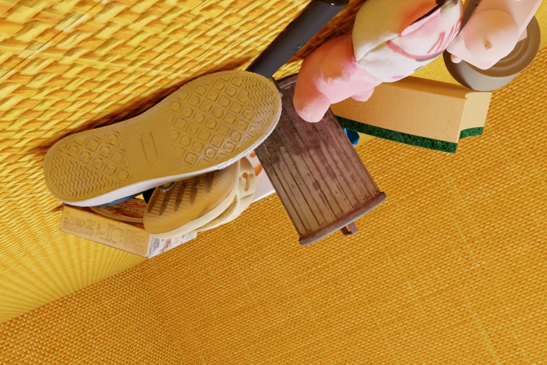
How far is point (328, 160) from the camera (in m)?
0.63
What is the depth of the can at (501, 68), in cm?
78.4
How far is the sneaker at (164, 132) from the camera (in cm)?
51.2
